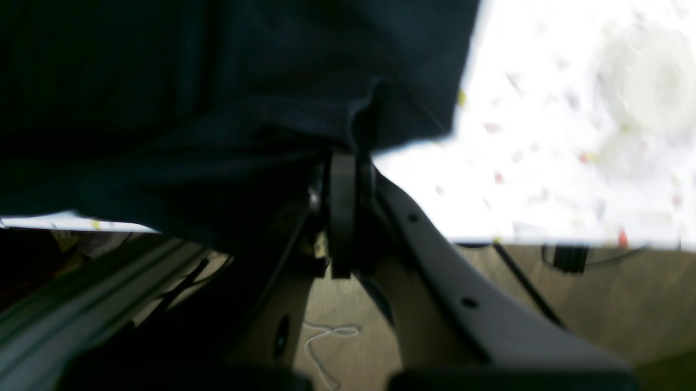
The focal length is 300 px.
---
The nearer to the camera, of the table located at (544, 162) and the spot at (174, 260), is the table located at (544, 162).
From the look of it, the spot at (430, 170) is 22 cm from the camera.
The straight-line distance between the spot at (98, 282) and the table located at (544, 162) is 42 cm.
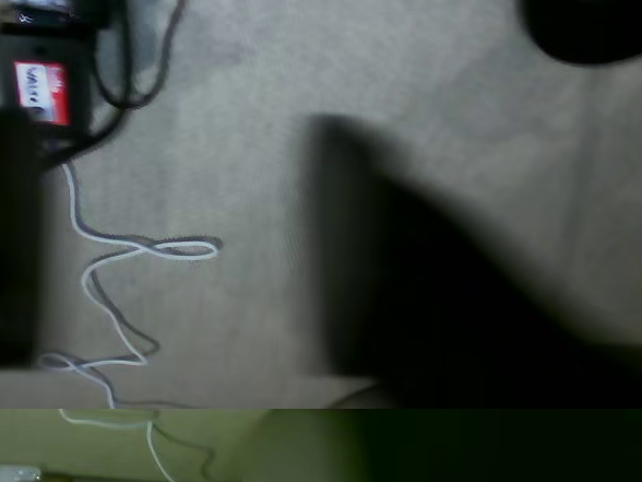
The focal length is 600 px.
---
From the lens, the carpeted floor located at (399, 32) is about 67 cm away.
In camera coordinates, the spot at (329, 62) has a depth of 68 cm.
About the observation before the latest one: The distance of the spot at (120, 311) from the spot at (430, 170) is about 35 cm.
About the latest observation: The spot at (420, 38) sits 69 cm from the camera.
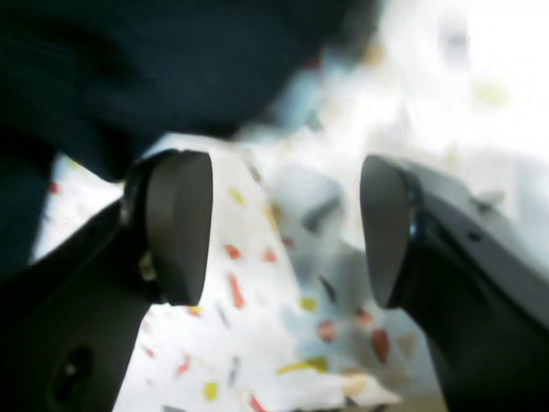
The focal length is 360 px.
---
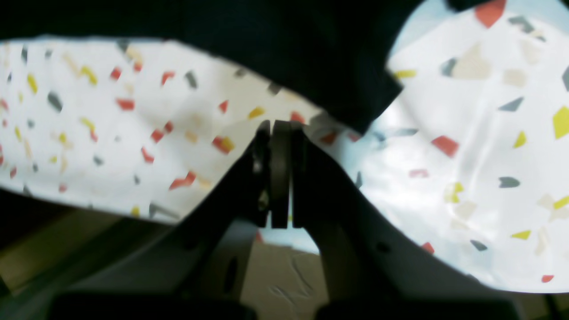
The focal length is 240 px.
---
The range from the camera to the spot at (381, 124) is 12 cm.
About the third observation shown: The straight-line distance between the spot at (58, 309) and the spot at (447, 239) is 8 cm.
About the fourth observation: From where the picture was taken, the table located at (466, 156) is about 12 cm away.
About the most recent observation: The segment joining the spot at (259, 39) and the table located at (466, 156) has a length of 12 cm.
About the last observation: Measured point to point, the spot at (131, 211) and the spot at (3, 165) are 14 cm apart.
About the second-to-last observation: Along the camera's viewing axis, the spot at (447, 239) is 7 cm out.
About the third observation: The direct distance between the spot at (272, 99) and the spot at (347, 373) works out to 12 cm.
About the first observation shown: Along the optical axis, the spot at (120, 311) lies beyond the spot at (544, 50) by 12 cm.
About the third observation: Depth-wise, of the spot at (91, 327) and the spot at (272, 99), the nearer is the spot at (91, 327).
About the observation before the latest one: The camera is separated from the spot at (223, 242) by 17 cm.
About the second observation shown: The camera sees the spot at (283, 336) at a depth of 101 cm.
